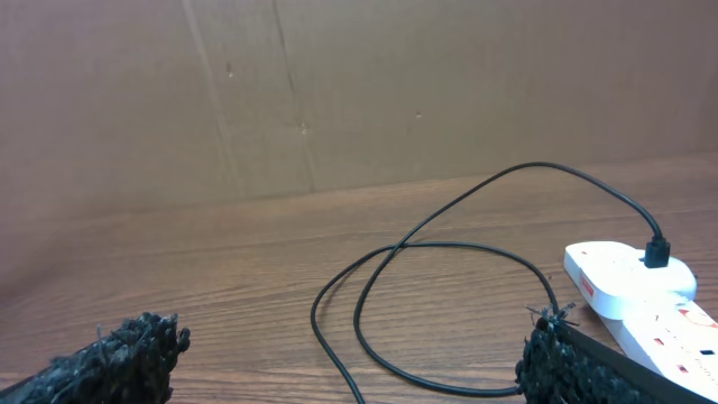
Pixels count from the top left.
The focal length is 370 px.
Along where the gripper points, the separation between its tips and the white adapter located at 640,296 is 139 mm.
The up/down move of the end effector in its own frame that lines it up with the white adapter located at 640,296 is 101 mm down.
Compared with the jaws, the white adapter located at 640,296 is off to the right.
